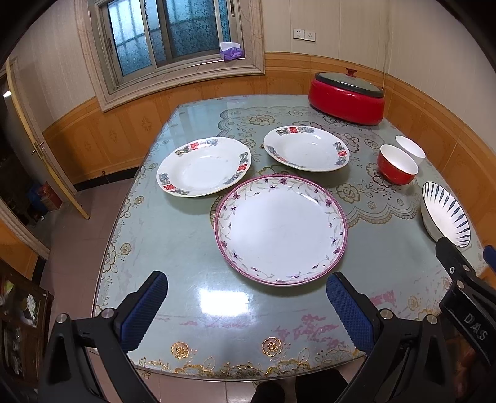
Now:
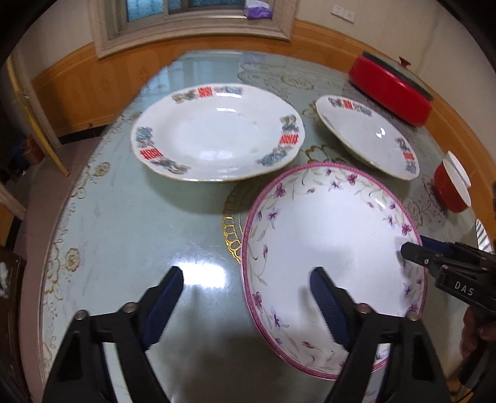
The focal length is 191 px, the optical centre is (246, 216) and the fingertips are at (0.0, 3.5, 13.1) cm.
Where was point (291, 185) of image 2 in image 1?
[243, 192]
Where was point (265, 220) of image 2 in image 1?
[229, 210]
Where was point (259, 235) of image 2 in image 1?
[225, 217]
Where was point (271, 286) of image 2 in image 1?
[233, 240]
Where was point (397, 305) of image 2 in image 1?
[326, 250]
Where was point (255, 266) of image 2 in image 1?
[223, 231]
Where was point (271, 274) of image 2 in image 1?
[233, 235]
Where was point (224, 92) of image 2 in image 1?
[206, 144]
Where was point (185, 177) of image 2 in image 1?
[188, 195]
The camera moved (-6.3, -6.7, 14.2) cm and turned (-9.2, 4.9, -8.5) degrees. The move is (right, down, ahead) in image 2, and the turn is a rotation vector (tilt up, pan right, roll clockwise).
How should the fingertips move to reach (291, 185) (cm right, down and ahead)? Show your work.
Match in image 1: (243, 192)
Lens distortion: small
Without the rotation = (243, 192) rotated by (9.2, -4.9, 8.5) degrees = (232, 158)
Disparity in x = 232 − 291 = -59 px
Pixels from centre = 232 − 246 = -14 px
Depth = (focal length × move right − pixels from centre × move ahead) / disparity = (191 × (-6.3) − (-14) × 14.2) / (-59) = (-1203.3 − (-198.8)) / (-59) = -1004.5 / (-59) = 17.0 cm
Right of the camera = (x − centre x) × depth / focal length = (291 − 246) × 17.0 / 191 = 4.0 cm
Down from the camera = (y − centre y) × depth / focal length = (185 − 216) × 17.0 / 191 = -2.8 cm
From the fingertips = (right, down, depth) − fingertips = (4.0, -2.8, 17.0) − (0.0, 3.5, 13.1) = (4.0, -6.3, 3.9) cm
Would closing now pinch that exact spot? no
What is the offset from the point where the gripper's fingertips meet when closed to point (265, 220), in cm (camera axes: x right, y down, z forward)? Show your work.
Match in image 1: (229, 210)
Lens distortion: small
Without the rotation = (229, 210) rotated by (9.2, -4.9, 8.5) degrees = (215, 175)
Disparity in x = 215 − 265 = -50 px
Pixels from centre = 215 − 246 = -31 px
Depth = (focal length × move right − pixels from centre × move ahead) / disparity = (191 × (-6.3) − (-31) × 14.2) / (-50) = (-1203.3 − (-440.2)) / (-50) = -763.1 / (-50) = 15.3 cm
Right of the camera = (x − centre x) × depth / focal length = (265 − 246) × 15.3 / 191 = 1.5 cm
Down from the camera = (y − centre y) × depth / focal length = (220 − 216) × 15.3 / 191 = 0.3 cm
From the fingertips = (right, down, depth) − fingertips = (1.5, 0.3, 15.3) − (0.0, 3.5, 13.1) = (1.5, -3.2, 2.2) cm
Would closing now pinch that exact spot? no
